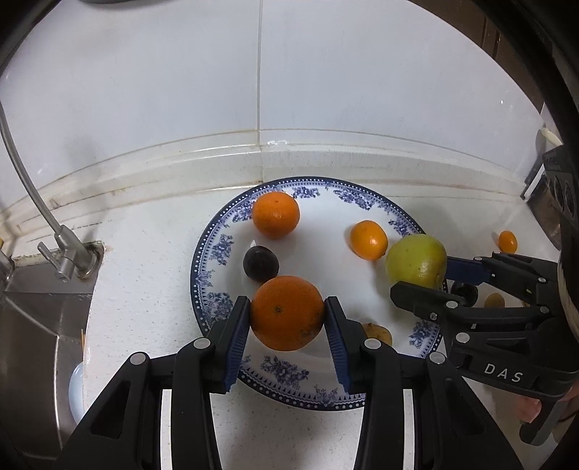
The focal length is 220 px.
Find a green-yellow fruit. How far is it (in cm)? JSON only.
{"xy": [415, 259], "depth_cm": 13.8}
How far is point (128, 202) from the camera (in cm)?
22.0
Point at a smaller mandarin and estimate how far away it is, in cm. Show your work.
Location: (368, 240)
Edge pixels: (358, 222), (378, 259)
Apparent size = sqrt((378 - 358)**2 + (259 - 222)**2) = 42 px
Actual size ~ 3.5 cm
Distance from the camera = focal length * actual size / apparent size = 220 * 3.5 / 42 = 18.3 cm
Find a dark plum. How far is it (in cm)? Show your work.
Location: (260, 264)
Edge pixels: (248, 277), (272, 252)
Apparent size = sqrt((272 - 248)**2 + (277 - 252)**2) = 35 px
Actual size ~ 2.6 cm
Distance from the camera = focal length * actual size / apparent size = 220 * 2.6 / 35 = 16.3 cm
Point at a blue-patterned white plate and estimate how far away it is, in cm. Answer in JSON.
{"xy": [289, 376], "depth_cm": 12.1}
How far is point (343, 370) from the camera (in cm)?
7.3
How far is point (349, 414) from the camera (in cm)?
11.1
